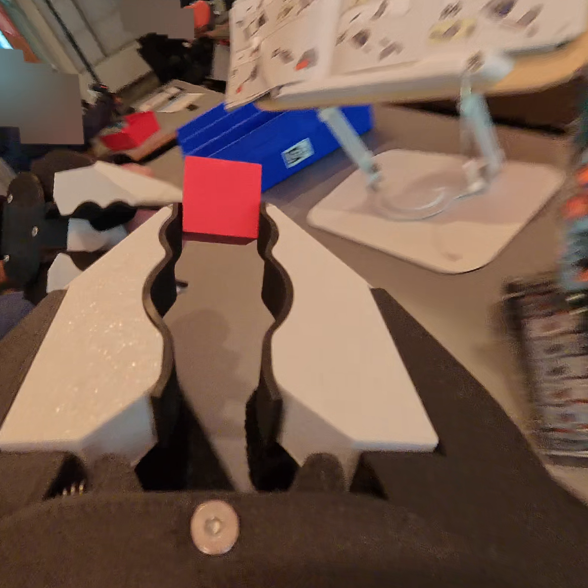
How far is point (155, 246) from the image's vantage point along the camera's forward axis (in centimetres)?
10.2

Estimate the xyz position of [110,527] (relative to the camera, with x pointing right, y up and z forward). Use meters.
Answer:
(-0.023, -0.028, 0.050)

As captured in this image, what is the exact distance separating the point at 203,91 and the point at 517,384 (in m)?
2.356

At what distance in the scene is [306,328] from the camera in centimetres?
8.6

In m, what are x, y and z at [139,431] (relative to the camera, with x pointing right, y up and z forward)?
(-0.027, -0.023, 0.069)

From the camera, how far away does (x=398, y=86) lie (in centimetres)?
33.8

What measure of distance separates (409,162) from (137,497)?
21.93 inches

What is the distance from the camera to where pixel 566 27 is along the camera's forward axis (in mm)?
276

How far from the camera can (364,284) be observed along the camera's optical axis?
0.100m

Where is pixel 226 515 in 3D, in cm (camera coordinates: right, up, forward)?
(-0.9, -2.8, 5.5)

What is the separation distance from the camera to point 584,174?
0.183 m

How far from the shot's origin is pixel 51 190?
0.212 metres

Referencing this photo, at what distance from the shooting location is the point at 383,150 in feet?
1.958

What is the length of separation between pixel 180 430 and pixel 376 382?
1.069ft

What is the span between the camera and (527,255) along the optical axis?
0.400 m
